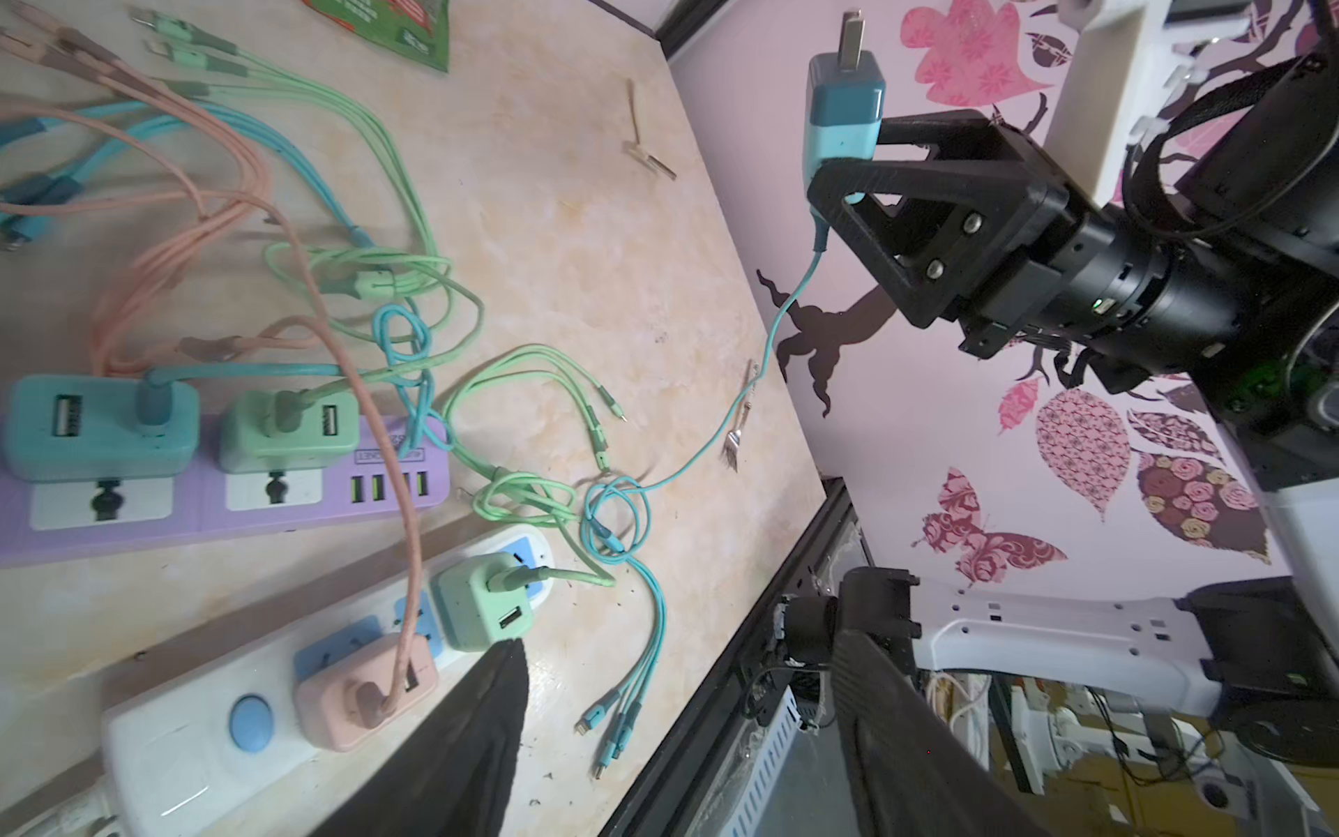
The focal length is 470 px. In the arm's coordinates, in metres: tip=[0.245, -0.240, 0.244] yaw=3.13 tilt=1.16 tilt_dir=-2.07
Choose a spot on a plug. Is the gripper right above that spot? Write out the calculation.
Plug: pixel (281, 434)
Where the gripper would land: (386, 667)
Offset right in the image: about -0.059 m
Offset up in the image: about 0.075 m
Image right, in the arm's axes = (cos(yaw), sin(yaw)) = (cos(3.13), sin(3.13)) = (-1.000, 0.012)
Image up, in the arm's axes = (-sin(yaw), cos(yaw)) = (-0.012, -1.000)
Move = offset right * image right + offset up * image up = -0.059 * (-1.000, 0.012) + 0.075 * (-0.012, -1.000) = (0.058, -0.076) m
New position = tip + move = (0.245, -0.240) + (0.058, -0.076) = (0.303, -0.316) m
Length of the move = sqrt(0.058^2 + (-0.076)^2) = 0.096 m
Lined up (within 0.02 m)? 0.096 >= 0.02, so no
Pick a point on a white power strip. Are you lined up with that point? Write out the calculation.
White power strip: pixel (183, 774)
Where the gripper would land: (386, 667)
Offset right in the image: about -0.045 m
Offset up in the image: about -0.032 m
Image right, in the arm's axes = (cos(yaw), sin(yaw)) = (cos(3.13), sin(3.13)) = (-1.000, 0.012)
Image up, in the arm's axes = (-sin(yaw), cos(yaw)) = (-0.012, -1.000)
Move = offset right * image right + offset up * image up = -0.045 * (-1.000, 0.012) + (-0.032) * (-0.012, -1.000) = (0.045, 0.031) m
New position = tip + move = (0.245, -0.240) + (0.045, 0.031) = (0.290, -0.209) m
Length of the move = sqrt(0.045^2 + 0.031^2) = 0.055 m
Lined up (within 0.02 m)? 0.055 >= 0.02, so no
